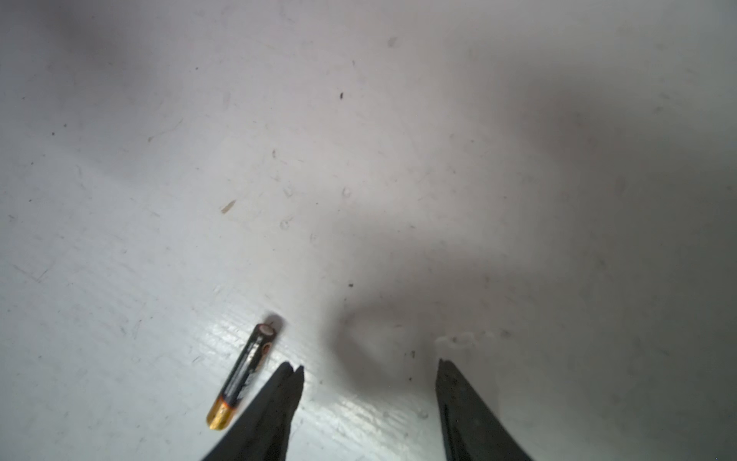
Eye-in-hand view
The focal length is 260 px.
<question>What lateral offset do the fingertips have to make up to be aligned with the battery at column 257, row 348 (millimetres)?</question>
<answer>46 millimetres to the left, approximately.</answer>
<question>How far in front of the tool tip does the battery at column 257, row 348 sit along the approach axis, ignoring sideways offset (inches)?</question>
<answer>Something like 0.6 inches.</answer>
